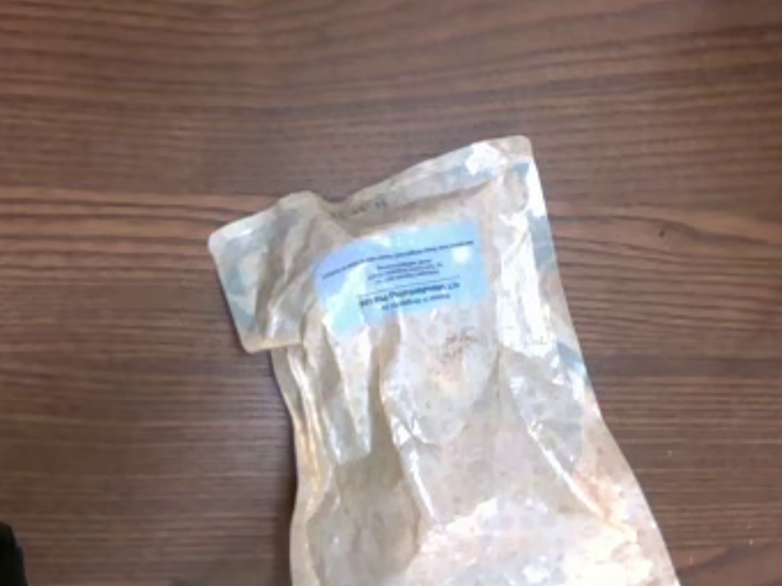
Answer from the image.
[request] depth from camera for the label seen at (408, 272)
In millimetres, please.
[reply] ~307 millimetres
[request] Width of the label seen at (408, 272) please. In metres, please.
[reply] ~0.03 metres
